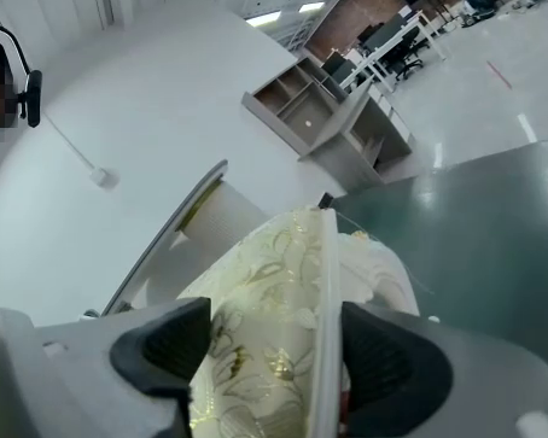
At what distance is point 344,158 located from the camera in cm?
114.8

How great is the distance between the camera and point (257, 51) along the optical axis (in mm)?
1302

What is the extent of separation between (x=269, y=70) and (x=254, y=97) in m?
0.540

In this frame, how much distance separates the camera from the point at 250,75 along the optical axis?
1251 mm

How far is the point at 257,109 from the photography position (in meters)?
1.151

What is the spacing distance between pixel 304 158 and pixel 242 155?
0.490 m

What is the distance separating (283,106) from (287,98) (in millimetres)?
98

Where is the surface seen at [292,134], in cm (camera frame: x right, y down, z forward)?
(13.0, -59.0, 119.0)

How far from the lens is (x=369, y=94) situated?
3.806ft

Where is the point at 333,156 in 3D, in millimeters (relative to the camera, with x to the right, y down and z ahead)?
(418, -438, 1193)

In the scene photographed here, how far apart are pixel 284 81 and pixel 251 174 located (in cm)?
82.6

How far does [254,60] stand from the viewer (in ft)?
4.202

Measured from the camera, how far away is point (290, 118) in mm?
1319

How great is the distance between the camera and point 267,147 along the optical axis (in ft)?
4.071

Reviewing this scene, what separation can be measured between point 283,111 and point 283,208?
0.735 metres

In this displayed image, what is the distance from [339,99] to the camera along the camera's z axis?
1.439 m

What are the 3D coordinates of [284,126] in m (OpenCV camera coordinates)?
(0.070, -0.642, 1.165)

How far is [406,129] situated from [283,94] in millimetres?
1155
